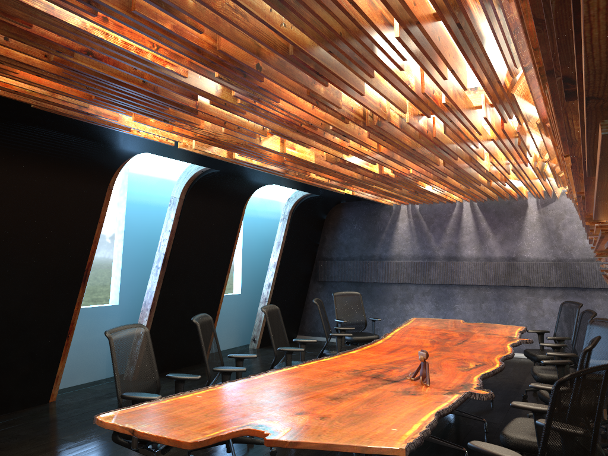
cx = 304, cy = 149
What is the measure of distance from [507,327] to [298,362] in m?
3.32

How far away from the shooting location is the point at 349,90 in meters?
3.74

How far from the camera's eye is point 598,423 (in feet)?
9.17

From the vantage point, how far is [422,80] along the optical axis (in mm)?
3737

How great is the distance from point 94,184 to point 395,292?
22.7ft

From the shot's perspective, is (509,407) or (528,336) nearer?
(509,407)

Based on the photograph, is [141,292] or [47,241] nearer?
[47,241]

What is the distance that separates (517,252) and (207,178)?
20.2 feet

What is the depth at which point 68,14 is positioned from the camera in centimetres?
266

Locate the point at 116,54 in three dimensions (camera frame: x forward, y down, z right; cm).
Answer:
(311, -57, -112)

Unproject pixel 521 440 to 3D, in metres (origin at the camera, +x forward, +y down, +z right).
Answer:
(3.49, 1.95, 1.46)

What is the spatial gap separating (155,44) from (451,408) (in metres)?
2.94

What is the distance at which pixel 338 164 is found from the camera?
256 inches

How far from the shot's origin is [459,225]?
10.6 meters

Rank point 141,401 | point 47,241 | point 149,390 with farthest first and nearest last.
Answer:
point 47,241 → point 149,390 → point 141,401

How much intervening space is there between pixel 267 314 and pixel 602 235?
4067 mm

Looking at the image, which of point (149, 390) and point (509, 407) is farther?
point (509, 407)

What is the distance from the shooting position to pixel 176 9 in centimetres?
257

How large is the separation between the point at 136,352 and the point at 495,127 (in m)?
3.62

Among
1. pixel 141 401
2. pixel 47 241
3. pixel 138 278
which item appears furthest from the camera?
pixel 138 278

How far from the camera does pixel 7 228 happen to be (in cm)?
561

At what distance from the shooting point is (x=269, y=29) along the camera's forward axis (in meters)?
2.95

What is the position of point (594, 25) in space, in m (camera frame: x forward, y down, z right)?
(0.61, -0.15, 0.34)
